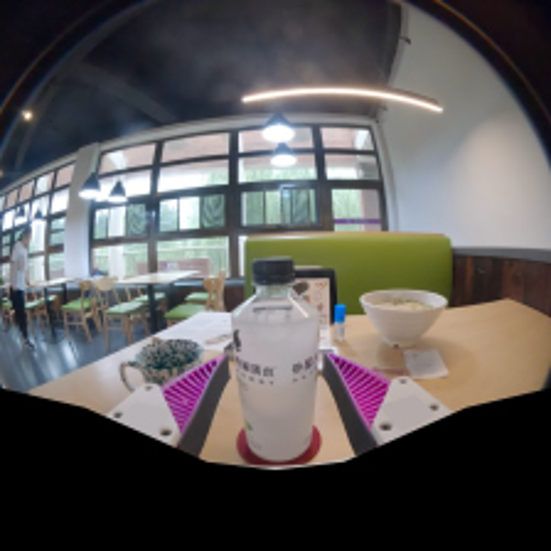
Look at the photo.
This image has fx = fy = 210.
<question>camera to the point at (x=161, y=168) distance pls
I need it in metres. A rough figure will do. Tell me briefly.</question>
<answer>Depth: 2.7 m.</answer>
<question>how far the point at (x=399, y=163) from the point at (x=161, y=168)
I need it in metres. A rough figure will do. Tell me briefly.</question>
<answer>roughly 3.3 m</answer>
<question>is the point at (x=116, y=198) more distant from the lens than the point at (x=274, y=375)</question>
<answer>yes</answer>
<question>the point at (x=170, y=301) vs the point at (x=399, y=163), which is further away
Answer in a sentence.</question>
<answer>The point at (x=170, y=301) is deeper.</answer>
<question>Estimate how far from the lens the point at (x=370, y=129) is. I need it in metres. A rough figure will do. Answer in a sentence.</question>
<answer>That's 2.5 m.</answer>
